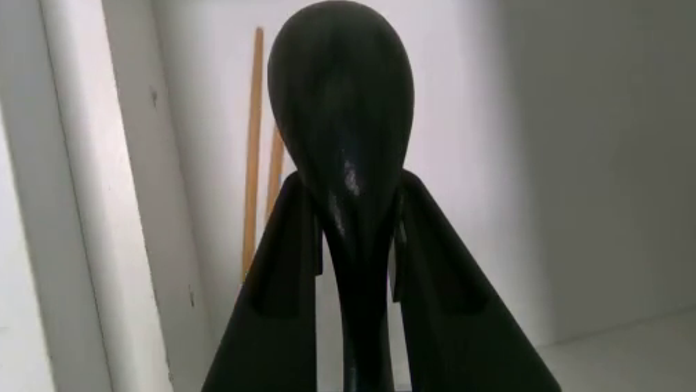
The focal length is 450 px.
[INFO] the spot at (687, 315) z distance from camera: 11.5 in
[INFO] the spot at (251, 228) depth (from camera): 10.3 in
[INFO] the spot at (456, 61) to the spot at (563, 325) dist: 6.9 in
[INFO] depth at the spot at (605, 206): 11.2 in
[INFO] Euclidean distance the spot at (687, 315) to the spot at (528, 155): 5.6 in
